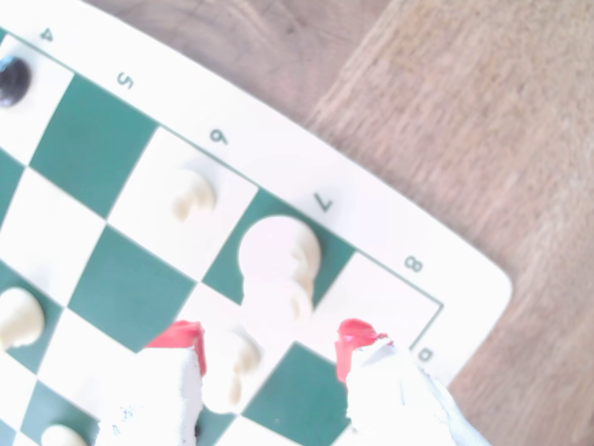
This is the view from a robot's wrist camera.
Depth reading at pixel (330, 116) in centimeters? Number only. 15.4
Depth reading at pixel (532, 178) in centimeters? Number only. 15.8
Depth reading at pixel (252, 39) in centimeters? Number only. 14.9
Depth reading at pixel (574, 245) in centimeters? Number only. 16.3
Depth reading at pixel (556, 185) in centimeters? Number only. 15.9
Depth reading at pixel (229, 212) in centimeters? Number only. 15.8
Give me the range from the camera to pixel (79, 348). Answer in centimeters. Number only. 16.5
